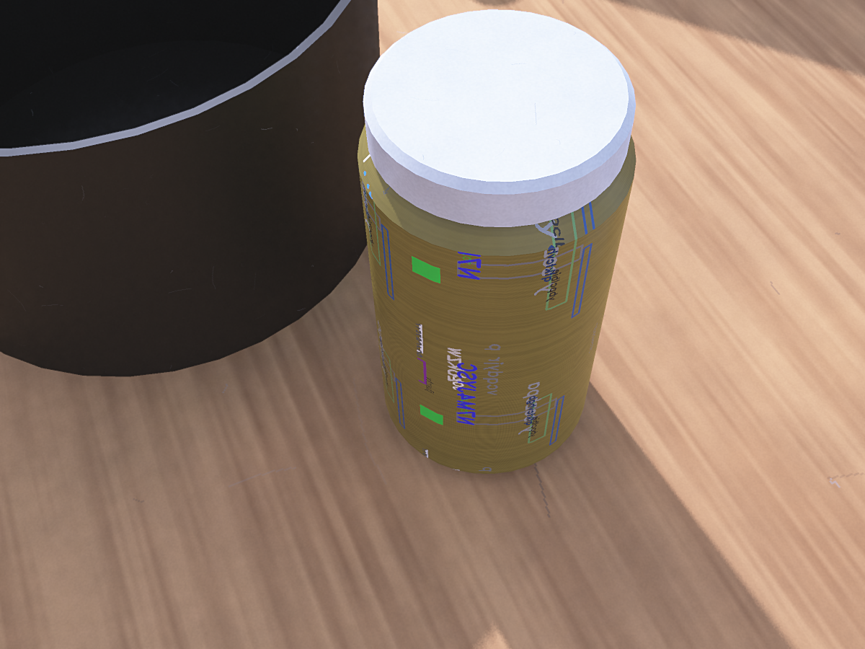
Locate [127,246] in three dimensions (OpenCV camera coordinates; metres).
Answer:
(-0.094, -0.024, 0.291)

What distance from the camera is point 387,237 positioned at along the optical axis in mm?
240

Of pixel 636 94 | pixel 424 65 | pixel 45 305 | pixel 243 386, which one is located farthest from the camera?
pixel 636 94

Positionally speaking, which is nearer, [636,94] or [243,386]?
[243,386]

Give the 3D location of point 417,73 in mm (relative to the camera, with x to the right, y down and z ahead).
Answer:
(-4, -62, 233)

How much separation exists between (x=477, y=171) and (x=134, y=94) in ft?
0.907

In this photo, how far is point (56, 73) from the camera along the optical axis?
0.445 meters

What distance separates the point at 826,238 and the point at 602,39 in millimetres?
150

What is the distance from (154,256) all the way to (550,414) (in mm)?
134

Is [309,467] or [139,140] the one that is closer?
[139,140]

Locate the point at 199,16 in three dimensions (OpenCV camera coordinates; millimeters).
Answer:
(-110, -146, 446)

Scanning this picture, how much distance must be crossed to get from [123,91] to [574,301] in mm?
279

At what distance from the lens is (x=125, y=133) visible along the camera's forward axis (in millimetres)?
258

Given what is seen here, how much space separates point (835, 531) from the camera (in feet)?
1.014

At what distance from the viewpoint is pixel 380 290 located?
26.7 cm

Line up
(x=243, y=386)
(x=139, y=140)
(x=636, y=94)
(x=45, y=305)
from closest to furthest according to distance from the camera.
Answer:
(x=139, y=140), (x=45, y=305), (x=243, y=386), (x=636, y=94)

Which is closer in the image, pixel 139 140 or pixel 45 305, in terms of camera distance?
pixel 139 140

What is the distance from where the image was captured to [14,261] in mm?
293

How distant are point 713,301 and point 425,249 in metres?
0.174

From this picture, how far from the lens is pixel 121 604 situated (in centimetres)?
29.9

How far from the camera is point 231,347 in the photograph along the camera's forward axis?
351 millimetres

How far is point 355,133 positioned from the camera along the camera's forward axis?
332mm

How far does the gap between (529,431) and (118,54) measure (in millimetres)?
288
